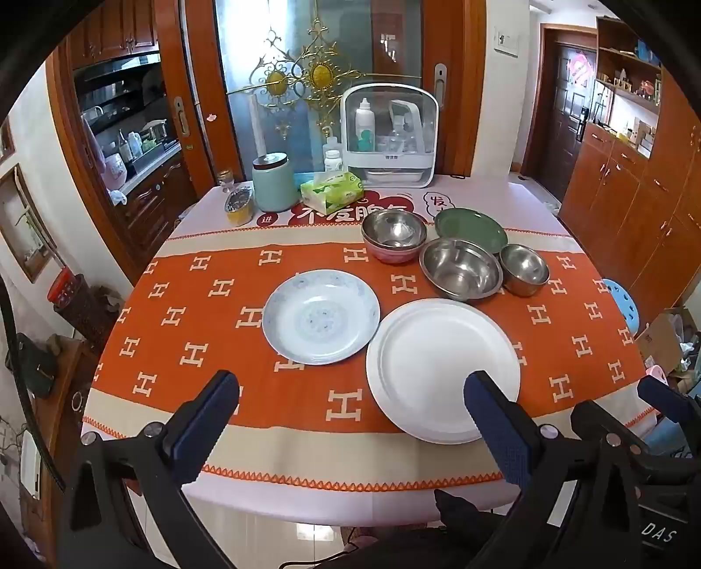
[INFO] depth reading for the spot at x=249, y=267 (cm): 50.8
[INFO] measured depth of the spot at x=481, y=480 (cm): 24.4
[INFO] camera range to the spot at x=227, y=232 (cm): 59.6
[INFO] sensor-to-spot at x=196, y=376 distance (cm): 35.4
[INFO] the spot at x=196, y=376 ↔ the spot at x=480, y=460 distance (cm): 41.6
